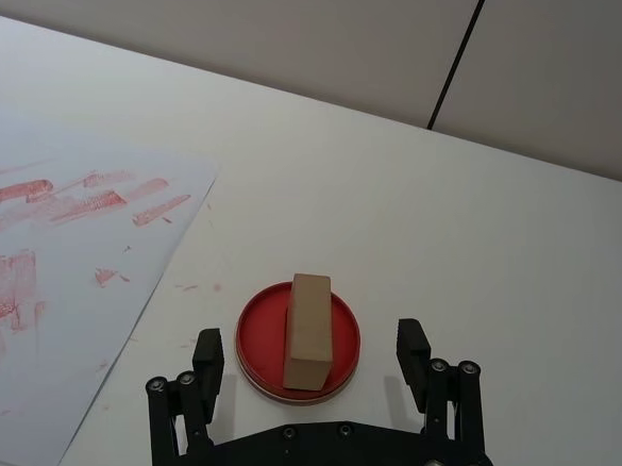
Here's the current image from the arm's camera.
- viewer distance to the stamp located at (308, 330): 19 cm
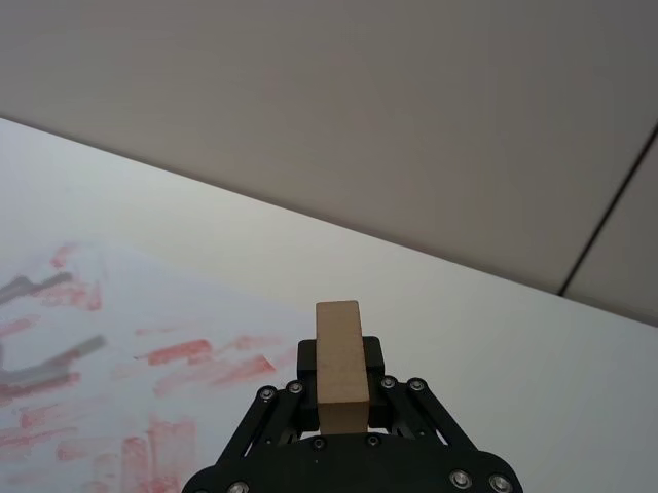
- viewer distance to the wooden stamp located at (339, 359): 15 cm
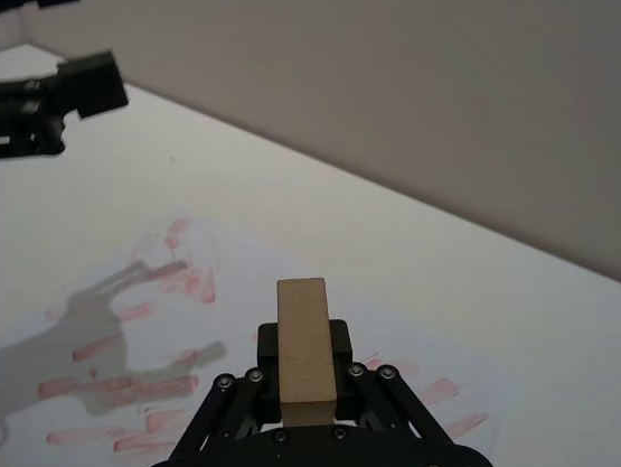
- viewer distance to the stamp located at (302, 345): 15 cm
